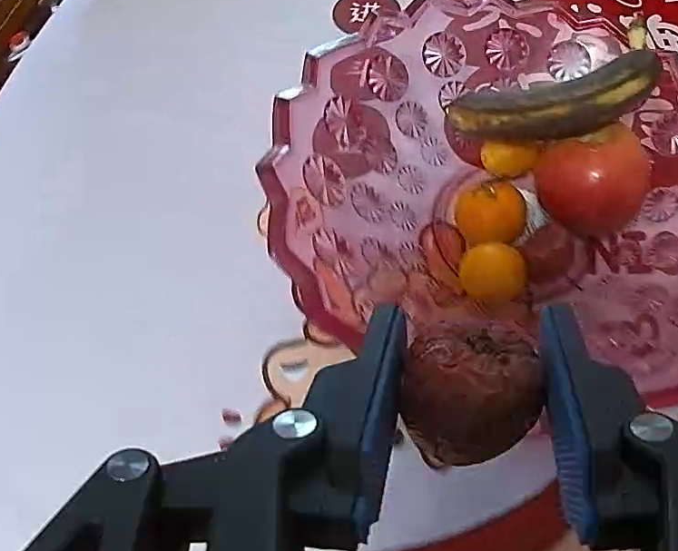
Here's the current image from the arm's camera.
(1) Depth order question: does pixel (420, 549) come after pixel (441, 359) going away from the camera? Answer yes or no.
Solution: Yes.
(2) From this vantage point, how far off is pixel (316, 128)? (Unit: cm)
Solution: The depth is 29.0 cm.
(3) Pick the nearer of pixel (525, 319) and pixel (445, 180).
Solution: Pixel (525, 319) sits closer.
